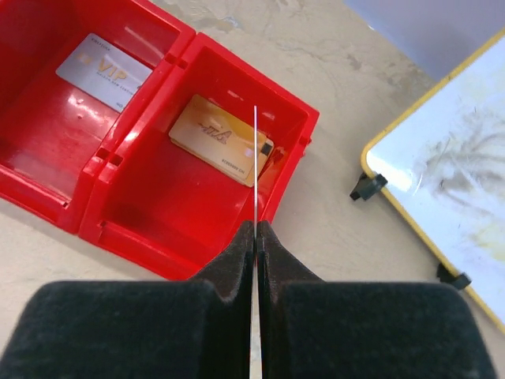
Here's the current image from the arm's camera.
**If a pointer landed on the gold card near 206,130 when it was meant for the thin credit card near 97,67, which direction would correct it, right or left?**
Left.

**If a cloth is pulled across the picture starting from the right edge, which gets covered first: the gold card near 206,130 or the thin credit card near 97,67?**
The gold card.

